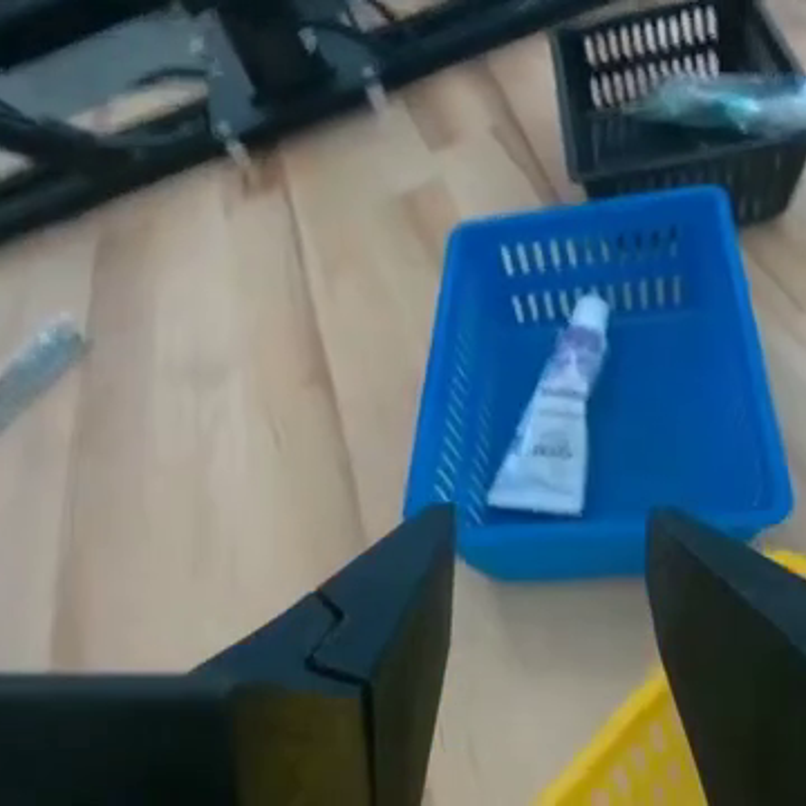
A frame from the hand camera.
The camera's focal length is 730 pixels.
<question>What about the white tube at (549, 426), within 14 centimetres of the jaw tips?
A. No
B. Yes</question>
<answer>A.</answer>
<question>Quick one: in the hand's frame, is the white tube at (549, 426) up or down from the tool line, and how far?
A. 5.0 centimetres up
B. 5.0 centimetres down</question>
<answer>B.</answer>
